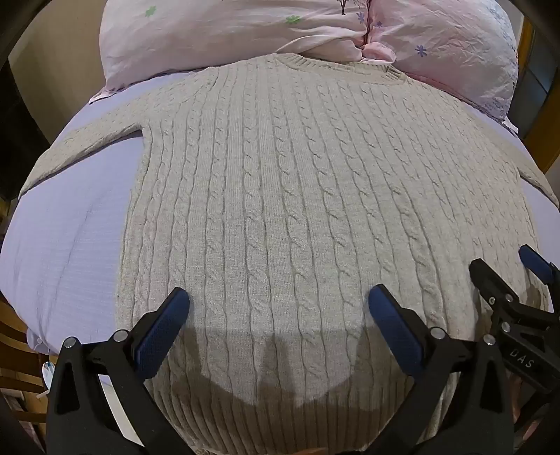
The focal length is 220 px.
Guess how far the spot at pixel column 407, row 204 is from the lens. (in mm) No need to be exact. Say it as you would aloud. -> One hundred twenty-eight millimetres.
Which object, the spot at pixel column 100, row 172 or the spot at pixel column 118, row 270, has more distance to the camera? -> The spot at pixel column 100, row 172.
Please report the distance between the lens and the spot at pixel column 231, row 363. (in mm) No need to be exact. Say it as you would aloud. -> Eighty-nine millimetres.
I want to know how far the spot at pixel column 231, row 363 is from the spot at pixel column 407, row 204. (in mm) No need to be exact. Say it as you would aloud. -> One hundred forty-three millimetres.
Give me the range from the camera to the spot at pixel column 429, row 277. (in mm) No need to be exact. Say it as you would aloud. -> One hundred three millimetres.
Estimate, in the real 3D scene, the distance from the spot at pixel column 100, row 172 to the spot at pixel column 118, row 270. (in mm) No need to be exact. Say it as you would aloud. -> One hundred twenty-two millimetres.
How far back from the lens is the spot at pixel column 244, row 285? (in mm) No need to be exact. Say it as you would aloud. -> One hundred seven millimetres.
